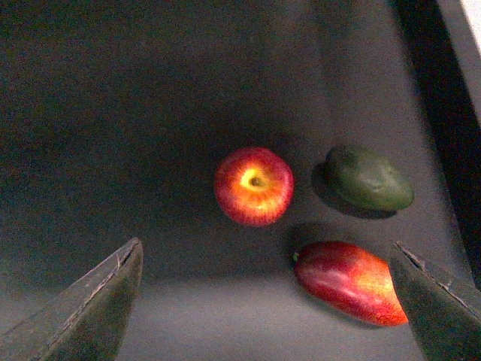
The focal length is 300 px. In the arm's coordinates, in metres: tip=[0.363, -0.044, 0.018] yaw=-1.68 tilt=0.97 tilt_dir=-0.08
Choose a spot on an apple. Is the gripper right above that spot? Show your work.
Apple: at (253, 185)
Where the gripper would land: (253, 300)
Gap right in the image ≈ -0.001 m
Gap up in the image ≈ 0.100 m
Image right, in the arm's axes = (cos(yaw), sin(yaw)) = (cos(-1.68), sin(-1.68)) = (-0.109, -0.994)
Image up, in the arm's axes = (-sin(yaw), cos(yaw)) = (0.994, -0.109)
Move = gap right × image right + gap up × image up = -0.001 × (-0.109, -0.994) + 0.100 × (0.994, -0.109) = (0.100, -0.010) m
Goal = tip + move = (0.363, -0.044) + (0.100, -0.010) = (0.463, -0.054) m
Length of the move = √(0.100² + (-0.010)²) = 0.100 m
Lined up (within 0.02 m)? 0.100 ≥ 0.02, so no
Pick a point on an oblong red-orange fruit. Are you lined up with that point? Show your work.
Oblong red-orange fruit: at (349, 282)
Where the gripper would land: (253, 300)
Gap right in the image ≈ 0.082 m
Gap up in the image ≈ 0.012 m
Image right, in the arm's axes = (cos(yaw), sin(yaw)) = (cos(-1.68), sin(-1.68)) = (-0.109, -0.994)
Image up, in the arm's axes = (-sin(yaw), cos(yaw)) = (0.994, -0.109)
Move = gap right × image right + gap up × image up = 0.082 × (-0.109, -0.994) + 0.012 × (0.994, -0.109) = (0.003, -0.083) m
Goal = tip + move = (0.363, -0.044) + (0.003, -0.083) = (0.366, -0.127) m
Length of the move = √(0.003² + (-0.083)²) = 0.083 m
Lined up (within 0.02 m)? 0.083 ≥ 0.02, so no
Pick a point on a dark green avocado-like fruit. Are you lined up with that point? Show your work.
Dark green avocado-like fruit: at (369, 179)
Where the gripper would land: (253, 300)
Gap right in the image ≈ 0.116 m
Gap up in the image ≈ 0.111 m
Image right, in the arm's axes = (cos(yaw), sin(yaw)) = (cos(-1.68), sin(-1.68)) = (-0.109, -0.994)
Image up, in the arm's axes = (-sin(yaw), cos(yaw)) = (0.994, -0.109)
Move = gap right × image right + gap up × image up = 0.116 × (-0.109, -0.994) + 0.111 × (0.994, -0.109) = (0.098, -0.127) m
Goal = tip + move = (0.363, -0.044) + (0.098, -0.127) = (0.461, -0.171) m
Length of the move = √(0.098² + (-0.127)²) = 0.160 m
Lined up (within 0.02 m)? 0.160 ≥ 0.02, so no
